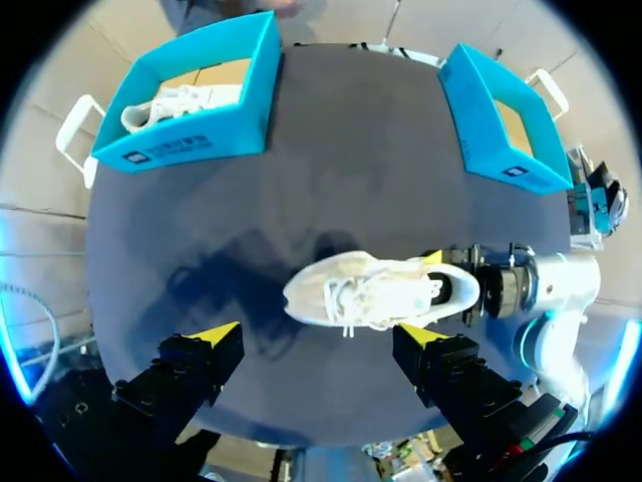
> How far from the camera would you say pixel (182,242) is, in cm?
33.9
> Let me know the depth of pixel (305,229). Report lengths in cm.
34.4
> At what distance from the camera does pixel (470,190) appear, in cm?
35.1
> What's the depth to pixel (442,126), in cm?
35.4
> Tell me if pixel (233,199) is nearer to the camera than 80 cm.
yes
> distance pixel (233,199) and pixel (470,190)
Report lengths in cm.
46.9
